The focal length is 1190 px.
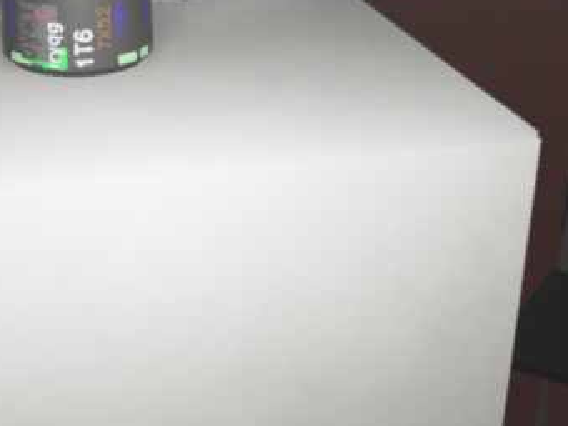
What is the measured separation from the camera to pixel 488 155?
0.448 meters

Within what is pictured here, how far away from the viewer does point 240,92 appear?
1.619 ft

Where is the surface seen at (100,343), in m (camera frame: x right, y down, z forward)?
(-0.067, 0.048, 0.434)

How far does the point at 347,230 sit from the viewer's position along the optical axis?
444mm

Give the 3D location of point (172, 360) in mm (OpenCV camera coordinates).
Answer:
(-42, 55, 446)

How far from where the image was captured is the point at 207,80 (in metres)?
0.506

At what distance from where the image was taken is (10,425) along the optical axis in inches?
17.20

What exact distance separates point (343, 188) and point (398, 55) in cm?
12.8

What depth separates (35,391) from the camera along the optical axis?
0.434 m

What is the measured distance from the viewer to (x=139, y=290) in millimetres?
429

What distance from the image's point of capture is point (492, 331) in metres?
0.484

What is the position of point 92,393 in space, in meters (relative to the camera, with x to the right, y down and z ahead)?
(-0.071, 0.067, 0.441)

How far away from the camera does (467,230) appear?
460 mm
